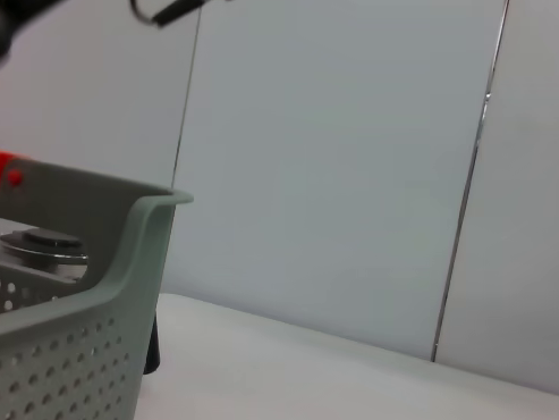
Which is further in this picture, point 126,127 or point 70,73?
point 126,127

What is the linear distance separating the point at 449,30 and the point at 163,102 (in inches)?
14.37

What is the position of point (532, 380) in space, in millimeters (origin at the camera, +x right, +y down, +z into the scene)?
(292, 197, 807)

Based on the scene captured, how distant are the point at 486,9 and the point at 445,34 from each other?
0.05 m

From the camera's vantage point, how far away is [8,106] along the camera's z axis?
23.89 inches

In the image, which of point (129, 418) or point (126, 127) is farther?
point (126, 127)

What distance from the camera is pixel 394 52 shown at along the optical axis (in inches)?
33.43

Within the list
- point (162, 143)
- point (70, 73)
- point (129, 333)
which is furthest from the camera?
point (162, 143)

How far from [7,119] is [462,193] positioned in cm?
50.9

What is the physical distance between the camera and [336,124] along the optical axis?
2.873 ft

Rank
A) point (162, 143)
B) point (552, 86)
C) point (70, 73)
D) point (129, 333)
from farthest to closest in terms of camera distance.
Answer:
point (162, 143) → point (552, 86) → point (70, 73) → point (129, 333)

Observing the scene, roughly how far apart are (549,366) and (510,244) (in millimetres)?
144

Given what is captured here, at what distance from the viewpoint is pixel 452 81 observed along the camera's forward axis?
82.7 cm

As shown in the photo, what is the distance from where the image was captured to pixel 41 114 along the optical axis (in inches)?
25.73

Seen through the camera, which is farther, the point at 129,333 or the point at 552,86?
the point at 552,86

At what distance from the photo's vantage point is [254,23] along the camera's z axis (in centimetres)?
90.8

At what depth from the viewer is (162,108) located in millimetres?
891

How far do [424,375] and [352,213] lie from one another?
215 millimetres

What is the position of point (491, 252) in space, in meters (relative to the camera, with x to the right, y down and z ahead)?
(0.249, 0.050, 0.818)

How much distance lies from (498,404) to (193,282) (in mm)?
425

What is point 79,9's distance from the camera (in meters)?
0.68

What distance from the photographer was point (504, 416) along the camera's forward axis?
69.1 cm

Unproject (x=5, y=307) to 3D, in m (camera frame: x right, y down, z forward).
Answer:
(-0.156, 0.055, 0.396)
